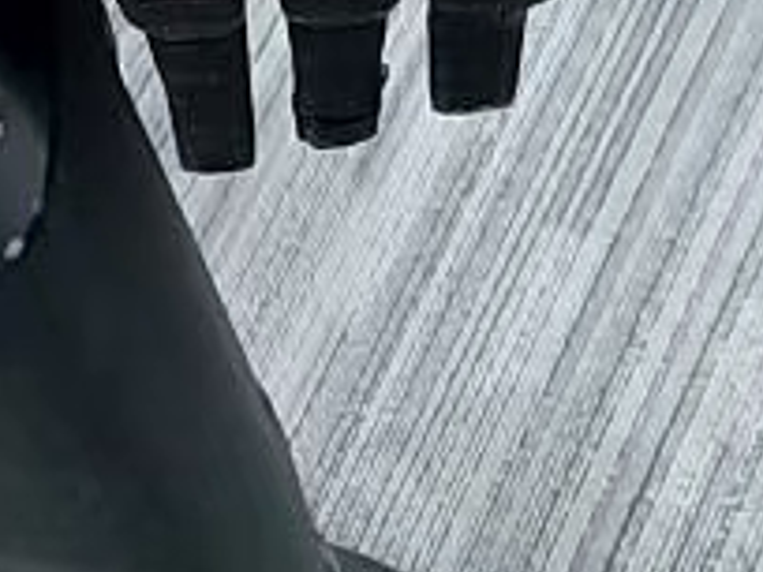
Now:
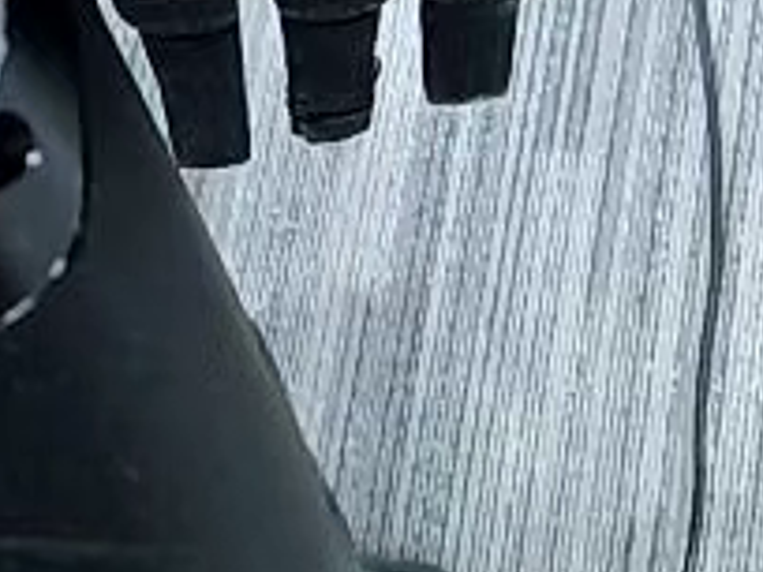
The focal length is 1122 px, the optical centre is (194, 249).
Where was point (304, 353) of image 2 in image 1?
[276, 361]
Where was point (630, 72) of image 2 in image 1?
[656, 170]
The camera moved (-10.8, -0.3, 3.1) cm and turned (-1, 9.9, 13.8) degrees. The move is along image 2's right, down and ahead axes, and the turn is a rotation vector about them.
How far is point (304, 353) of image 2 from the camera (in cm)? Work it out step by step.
Same point in image 1: (276, 361)
Lens distortion: small
Corrected for the turn = (276, 361) rotated by (1, -9.9, -13.8) degrees = (106, 342)
Shift in x = 106 - 304 = -198 px
Pixels from centre = 106 - 194 = -88 px
Depth = (focal length × move right - pixels from centre × move ahead) / shift = (1122 × (-10.8) - (-88) × 3.1) / (-198) = (-12117.6 - (-272.8)) / (-198) = -11844.8 / (-198) = 59.8 cm
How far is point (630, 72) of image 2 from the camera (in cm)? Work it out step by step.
Same point in image 1: (656, 170)
Lens distortion: small
Corrected for the turn = (656, 170) rotated by (1, -9.9, -13.8) degrees = (413, 75)
Shift in x = 413 - 630 = -217 px
Pixels from centre = 413 - 194 = 219 px
Depth = (focal length × move right - pixels from centre × move ahead) / shift = (1122 × (-10.8) - 219 × 3.1) / (-217) = (-12117.6 - 678.9) / (-217) = -12796.5 / (-217) = 59.0 cm
